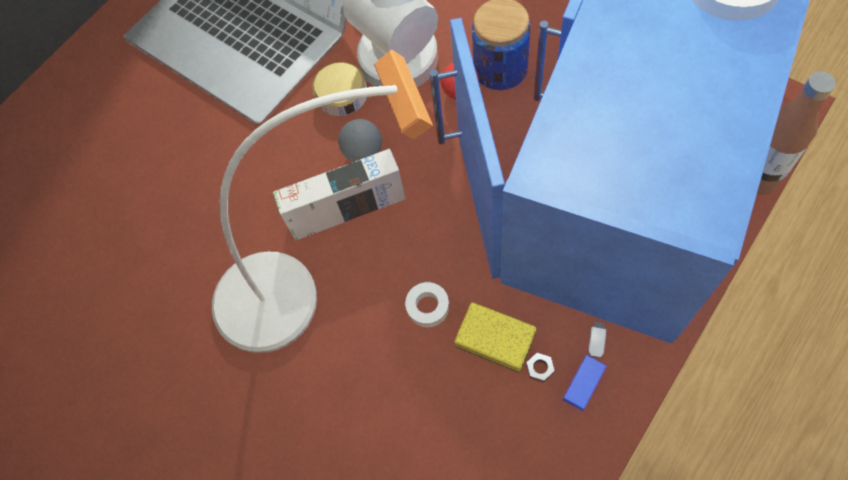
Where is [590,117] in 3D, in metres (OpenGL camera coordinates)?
(0.186, 0.137, -0.832)

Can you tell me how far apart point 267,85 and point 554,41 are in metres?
0.476

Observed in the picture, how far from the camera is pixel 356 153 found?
3.639ft

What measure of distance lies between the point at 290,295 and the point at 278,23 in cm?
49.9

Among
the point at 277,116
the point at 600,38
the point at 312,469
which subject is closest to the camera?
the point at 277,116

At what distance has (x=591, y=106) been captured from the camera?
838 millimetres

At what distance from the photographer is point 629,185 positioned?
793mm

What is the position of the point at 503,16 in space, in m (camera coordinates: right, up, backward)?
(0.117, 0.329, -1.098)

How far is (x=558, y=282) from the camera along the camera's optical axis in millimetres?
969

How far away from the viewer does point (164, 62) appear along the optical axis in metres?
1.257

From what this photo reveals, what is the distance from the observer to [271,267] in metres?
1.077

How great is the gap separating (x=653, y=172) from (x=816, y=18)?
1.795 meters

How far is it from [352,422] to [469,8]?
0.713m

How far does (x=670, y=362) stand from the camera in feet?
3.252

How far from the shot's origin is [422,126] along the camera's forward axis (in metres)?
0.732

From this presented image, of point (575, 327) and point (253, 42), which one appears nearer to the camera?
point (575, 327)

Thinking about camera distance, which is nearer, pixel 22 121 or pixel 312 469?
pixel 312 469
